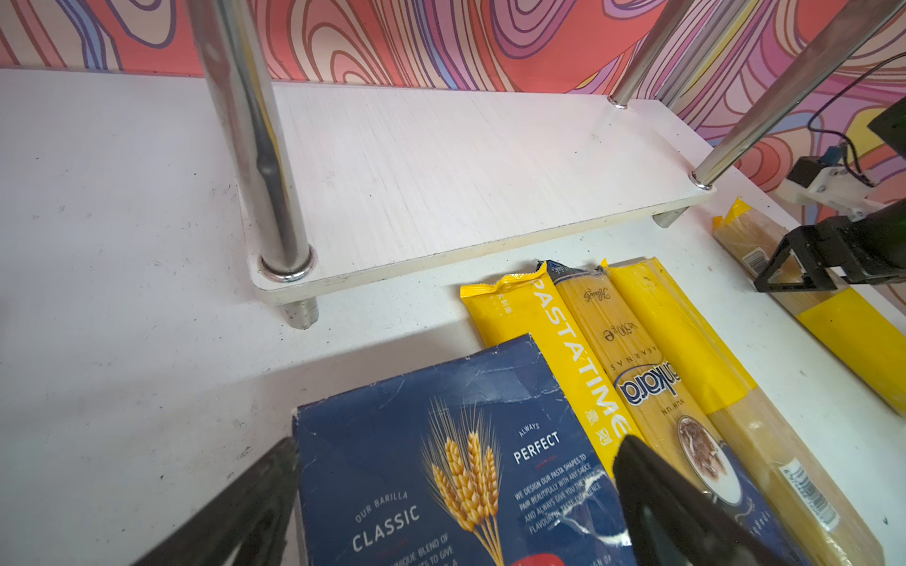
For alignment with the yellow bag @ (x=514, y=307), is a left correction of the hand required? Reply YES or NO.
Answer:
NO.
how should the end effector move to reach the navy wheat-emblem carton @ (x=451, y=466), relative to itself
Answer in inches. Count right and down and forward as positive.
Answer:
-0.1, +2.2, +1.4
How far forward, along the gripper's axis, is the yellow bag @ (x=514, y=307) from the tips of the jaws? Answer in inches.
Answer:
6.3
